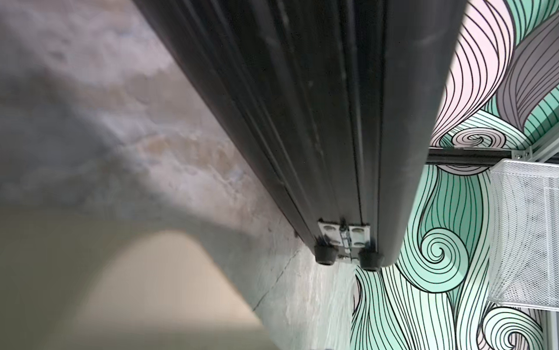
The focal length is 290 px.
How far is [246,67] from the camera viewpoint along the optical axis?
6.4 cm

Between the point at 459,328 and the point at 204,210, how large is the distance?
0.698 metres

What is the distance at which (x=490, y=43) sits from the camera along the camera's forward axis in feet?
1.260

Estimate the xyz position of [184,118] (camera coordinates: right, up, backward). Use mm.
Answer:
(-24, 13, -81)

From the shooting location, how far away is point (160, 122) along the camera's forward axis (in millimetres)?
73

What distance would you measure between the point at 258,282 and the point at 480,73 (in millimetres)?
496

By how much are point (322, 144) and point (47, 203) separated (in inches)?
2.29

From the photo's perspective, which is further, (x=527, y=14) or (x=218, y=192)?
(x=527, y=14)

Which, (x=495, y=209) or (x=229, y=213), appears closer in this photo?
(x=229, y=213)

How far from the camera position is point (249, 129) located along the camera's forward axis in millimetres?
86

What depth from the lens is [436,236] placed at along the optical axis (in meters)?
0.632

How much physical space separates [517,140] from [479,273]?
0.941ft

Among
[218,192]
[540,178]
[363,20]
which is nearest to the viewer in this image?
[363,20]

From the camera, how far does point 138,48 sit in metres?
0.066

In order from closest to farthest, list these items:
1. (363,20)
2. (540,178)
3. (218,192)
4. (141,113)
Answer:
(363,20) → (141,113) → (218,192) → (540,178)

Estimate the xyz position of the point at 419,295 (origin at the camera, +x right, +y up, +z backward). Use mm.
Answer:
(318, -255, -610)

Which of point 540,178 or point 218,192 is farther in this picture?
point 540,178

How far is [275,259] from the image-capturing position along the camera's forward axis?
14.7 cm

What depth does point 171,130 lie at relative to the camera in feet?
0.251

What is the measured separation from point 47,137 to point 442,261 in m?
0.721

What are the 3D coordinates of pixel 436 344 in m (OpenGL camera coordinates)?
(0.341, -0.344, -0.572)

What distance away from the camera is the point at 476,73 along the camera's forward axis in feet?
1.445

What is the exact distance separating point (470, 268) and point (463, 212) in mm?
121
